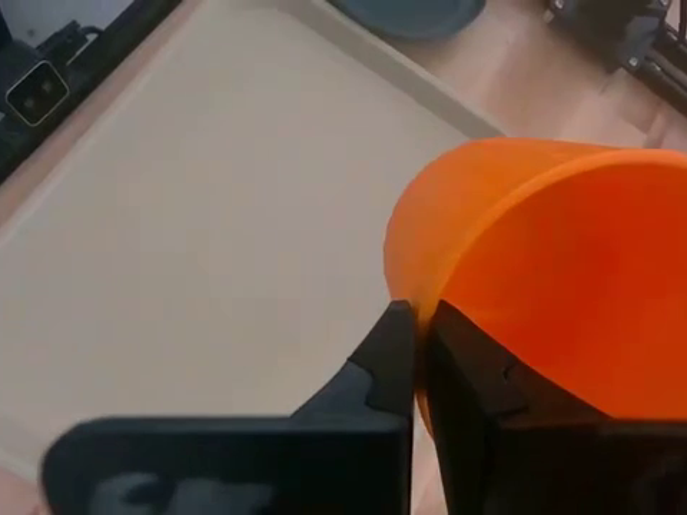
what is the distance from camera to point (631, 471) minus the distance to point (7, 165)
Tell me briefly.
Something like -13.4 in.
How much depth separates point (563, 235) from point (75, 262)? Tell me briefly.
8.4 in farther.
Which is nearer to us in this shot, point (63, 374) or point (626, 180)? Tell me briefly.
Going with point (626, 180).
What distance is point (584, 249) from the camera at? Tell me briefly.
About 6.2 in from the camera.
